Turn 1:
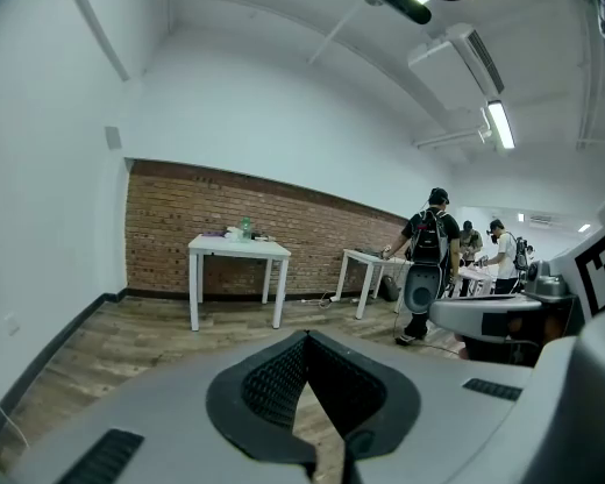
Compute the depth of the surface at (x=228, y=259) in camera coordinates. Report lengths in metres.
approximately 1.76 metres
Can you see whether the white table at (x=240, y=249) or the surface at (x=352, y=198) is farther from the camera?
the surface at (x=352, y=198)
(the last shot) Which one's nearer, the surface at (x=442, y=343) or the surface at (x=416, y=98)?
the surface at (x=442, y=343)
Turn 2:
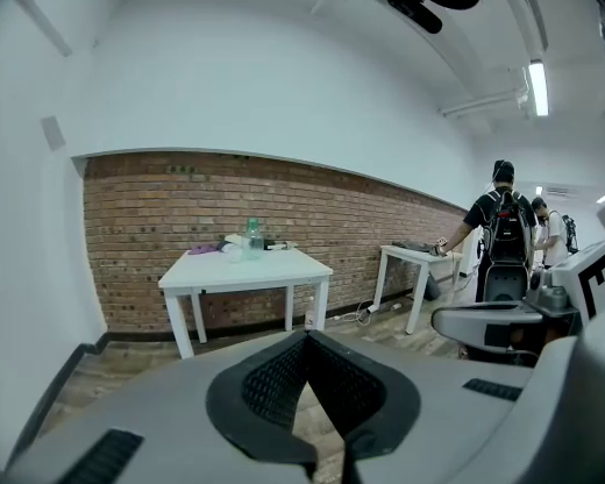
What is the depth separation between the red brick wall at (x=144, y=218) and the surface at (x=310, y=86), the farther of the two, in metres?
approximately 0.17 metres
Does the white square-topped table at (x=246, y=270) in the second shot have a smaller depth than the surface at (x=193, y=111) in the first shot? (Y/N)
Y
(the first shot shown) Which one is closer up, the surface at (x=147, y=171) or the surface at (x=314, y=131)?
the surface at (x=147, y=171)
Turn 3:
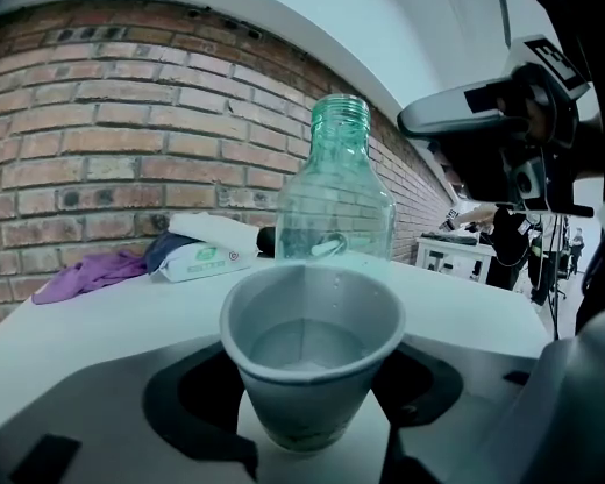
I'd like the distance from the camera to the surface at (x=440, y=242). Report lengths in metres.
approximately 1.11 metres
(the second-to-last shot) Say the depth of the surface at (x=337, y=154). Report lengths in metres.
approximately 1.29 metres
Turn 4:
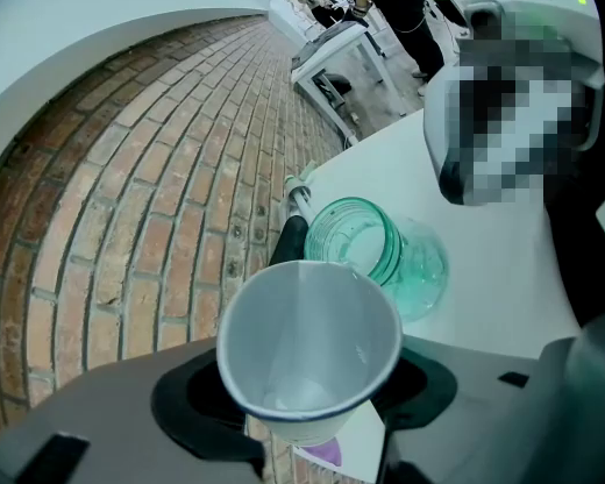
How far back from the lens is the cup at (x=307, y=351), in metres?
approximately 0.10 metres
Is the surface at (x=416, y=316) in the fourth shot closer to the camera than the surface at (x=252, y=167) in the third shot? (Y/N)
Y
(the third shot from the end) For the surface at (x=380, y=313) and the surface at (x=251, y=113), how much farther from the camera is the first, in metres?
approximately 0.73 metres
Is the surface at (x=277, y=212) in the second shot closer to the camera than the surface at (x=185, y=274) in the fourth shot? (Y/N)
N
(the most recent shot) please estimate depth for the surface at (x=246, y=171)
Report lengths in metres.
approximately 0.49 metres
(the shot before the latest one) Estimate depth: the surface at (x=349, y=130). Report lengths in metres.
approximately 0.15 metres
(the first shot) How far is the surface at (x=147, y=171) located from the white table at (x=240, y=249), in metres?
approximately 1.28 metres
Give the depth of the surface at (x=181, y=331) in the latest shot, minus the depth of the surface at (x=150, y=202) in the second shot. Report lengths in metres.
-0.69 metres
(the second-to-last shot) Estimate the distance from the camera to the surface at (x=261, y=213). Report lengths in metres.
approximately 0.46 metres
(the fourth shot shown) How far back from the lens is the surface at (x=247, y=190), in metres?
approximately 0.47 metres
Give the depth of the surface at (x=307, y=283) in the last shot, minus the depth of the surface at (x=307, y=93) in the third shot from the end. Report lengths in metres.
-1.00 metres
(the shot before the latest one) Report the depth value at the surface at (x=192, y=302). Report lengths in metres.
approximately 0.20 metres
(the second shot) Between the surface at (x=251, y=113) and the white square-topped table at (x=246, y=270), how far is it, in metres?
approximately 1.00 metres
